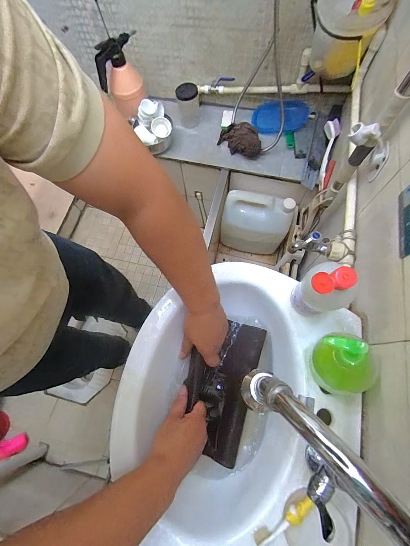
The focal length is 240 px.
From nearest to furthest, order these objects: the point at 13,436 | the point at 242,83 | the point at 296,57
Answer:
the point at 296,57
the point at 242,83
the point at 13,436

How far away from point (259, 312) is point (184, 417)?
24.4 cm

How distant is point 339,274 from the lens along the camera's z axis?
266 millimetres

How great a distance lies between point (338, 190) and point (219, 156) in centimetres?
47.7

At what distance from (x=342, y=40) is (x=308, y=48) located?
15.4cm

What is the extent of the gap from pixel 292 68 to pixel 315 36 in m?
0.11

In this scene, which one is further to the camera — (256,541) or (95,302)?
(95,302)

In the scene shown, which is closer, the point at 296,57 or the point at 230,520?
the point at 230,520

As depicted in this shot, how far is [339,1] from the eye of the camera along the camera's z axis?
1.945 ft

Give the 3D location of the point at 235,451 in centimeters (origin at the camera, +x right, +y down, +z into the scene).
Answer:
(5.6, 33.5, 44.9)

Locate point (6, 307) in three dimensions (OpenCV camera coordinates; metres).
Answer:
(-0.202, 0.035, 0.244)

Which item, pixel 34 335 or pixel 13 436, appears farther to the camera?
pixel 13 436

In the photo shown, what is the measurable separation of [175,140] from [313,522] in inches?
41.69

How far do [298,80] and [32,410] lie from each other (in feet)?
5.57

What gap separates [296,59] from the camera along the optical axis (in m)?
0.74

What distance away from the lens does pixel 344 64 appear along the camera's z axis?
0.67 m

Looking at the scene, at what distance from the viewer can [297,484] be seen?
36.1 cm

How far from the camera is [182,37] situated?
2.549ft

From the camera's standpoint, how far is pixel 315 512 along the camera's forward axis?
337mm

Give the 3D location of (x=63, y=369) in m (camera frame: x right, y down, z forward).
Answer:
(-0.431, 0.295, 0.730)

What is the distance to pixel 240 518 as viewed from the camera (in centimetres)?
37.2

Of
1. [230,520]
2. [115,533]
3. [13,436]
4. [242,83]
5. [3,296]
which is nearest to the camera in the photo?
[3,296]

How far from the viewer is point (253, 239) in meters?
0.97
